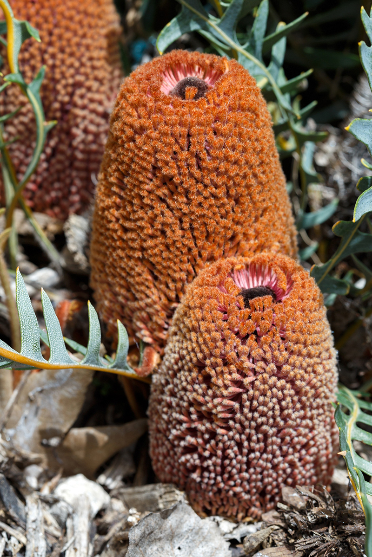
Question: The orange banksia cone at (x=182, y=186) width?
1: 4.4 centimeters
2: 8.9 centimeters
Answer: 2

Question: bigger one? the orange banksia cone at (x=182, y=186) vs the pink floral center at (x=259, y=282)
1: the orange banksia cone
2: the pink floral center
Answer: 1

Question: If you measured the dark brown center of flower at (x=190, y=83) with a tape, what would you get along its longest side? I need it in cm.
Answer: 1.7 centimeters

Question: How distant is the orange banksia cone at (x=182, y=186) from the dry brown leaf at (x=96, y=445)?
1: 15.1 centimeters
2: 33.1 centimeters
Answer: 1

